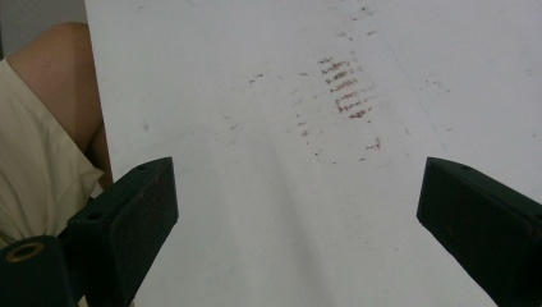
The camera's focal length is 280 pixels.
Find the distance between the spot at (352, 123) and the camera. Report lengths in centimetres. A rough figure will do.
27 centimetres
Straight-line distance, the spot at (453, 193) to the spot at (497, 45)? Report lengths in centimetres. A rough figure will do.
30 centimetres
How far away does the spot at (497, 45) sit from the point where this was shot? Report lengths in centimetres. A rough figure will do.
28 centimetres
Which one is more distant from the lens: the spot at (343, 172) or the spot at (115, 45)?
The spot at (115, 45)
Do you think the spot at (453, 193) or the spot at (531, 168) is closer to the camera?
The spot at (453, 193)
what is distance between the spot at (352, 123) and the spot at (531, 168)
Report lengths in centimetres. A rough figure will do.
16 centimetres
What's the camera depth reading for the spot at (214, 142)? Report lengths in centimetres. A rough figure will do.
27 centimetres
